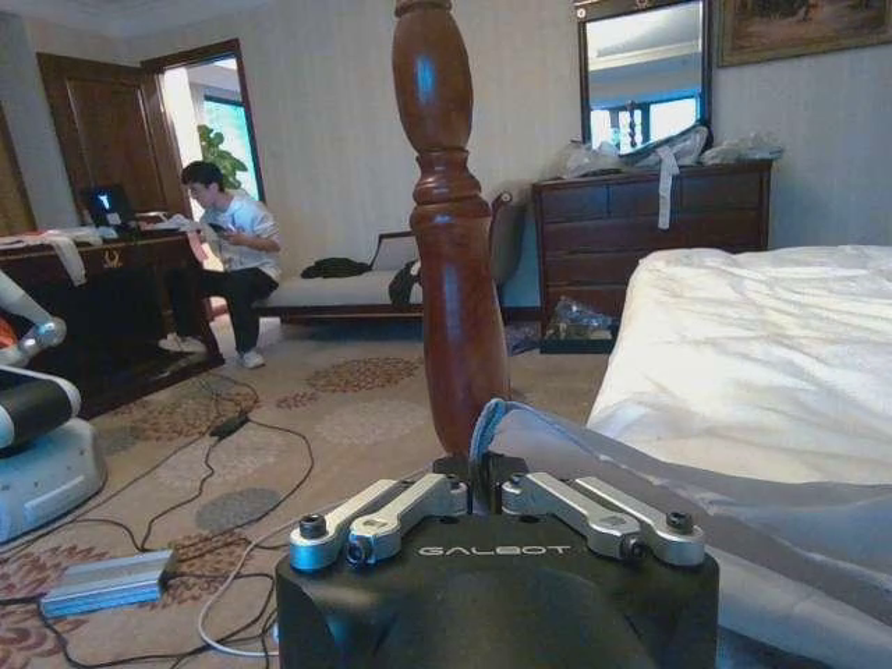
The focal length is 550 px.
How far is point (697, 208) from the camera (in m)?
2.777
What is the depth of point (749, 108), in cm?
299.1
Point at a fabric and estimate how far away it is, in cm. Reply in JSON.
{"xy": [245, 216], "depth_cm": 326.7}
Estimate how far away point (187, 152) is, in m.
4.619
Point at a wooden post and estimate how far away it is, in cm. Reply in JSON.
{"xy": [466, 358], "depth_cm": 61.0}
